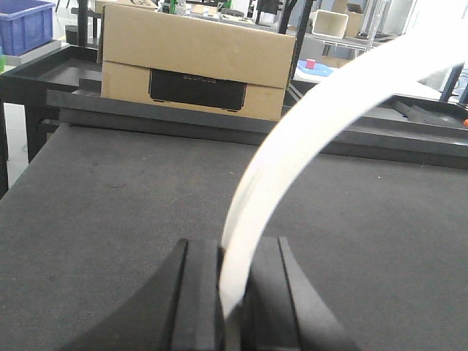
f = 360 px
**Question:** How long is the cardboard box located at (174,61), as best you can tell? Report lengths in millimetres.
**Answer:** 450 millimetres.

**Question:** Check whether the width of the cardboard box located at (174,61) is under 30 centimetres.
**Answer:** Yep.

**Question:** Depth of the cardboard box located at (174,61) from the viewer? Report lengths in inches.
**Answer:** 34.3 inches.

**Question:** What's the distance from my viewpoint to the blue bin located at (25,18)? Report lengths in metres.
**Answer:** 1.347 metres.

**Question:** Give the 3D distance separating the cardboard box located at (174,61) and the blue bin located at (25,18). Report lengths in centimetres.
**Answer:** 82.7 centimetres.

